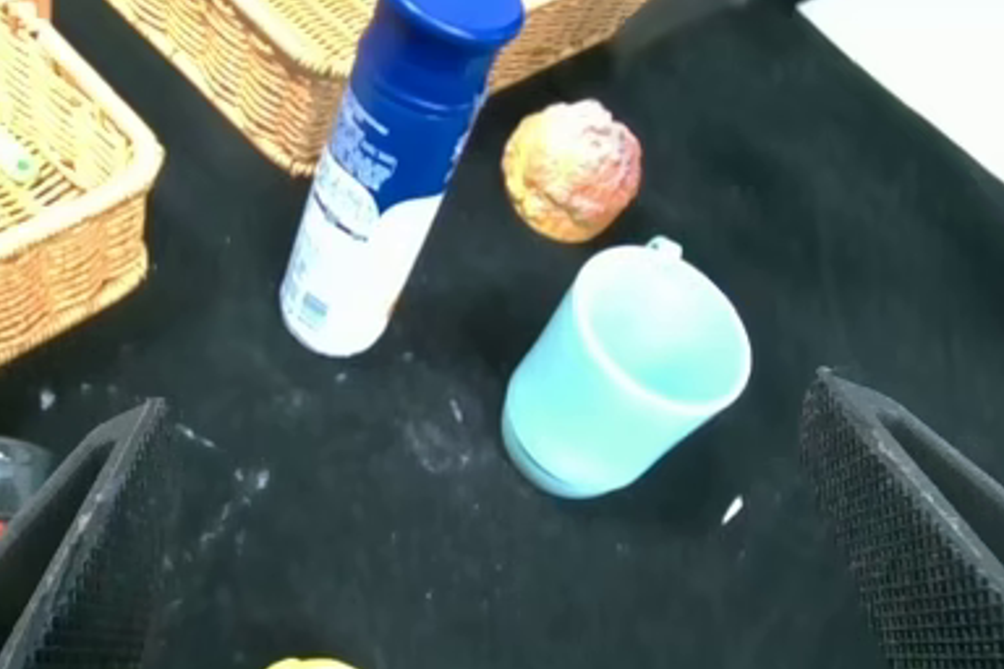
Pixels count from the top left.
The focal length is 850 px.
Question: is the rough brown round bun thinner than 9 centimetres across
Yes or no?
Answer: Yes.

